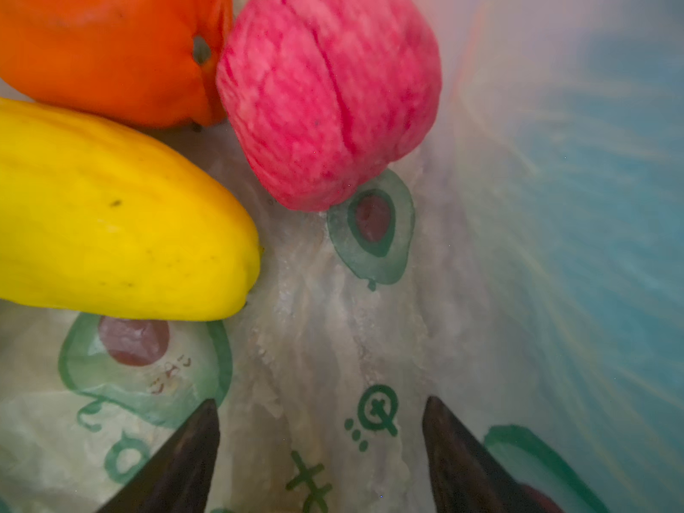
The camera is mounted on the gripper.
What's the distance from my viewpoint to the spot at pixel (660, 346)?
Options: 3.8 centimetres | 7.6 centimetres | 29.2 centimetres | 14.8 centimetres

14.8 centimetres

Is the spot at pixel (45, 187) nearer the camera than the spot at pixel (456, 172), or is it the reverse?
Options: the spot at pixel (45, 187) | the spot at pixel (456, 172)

the spot at pixel (45, 187)

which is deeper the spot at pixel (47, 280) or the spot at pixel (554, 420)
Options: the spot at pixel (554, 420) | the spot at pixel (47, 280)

the spot at pixel (554, 420)

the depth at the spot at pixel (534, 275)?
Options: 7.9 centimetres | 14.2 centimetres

14.2 centimetres

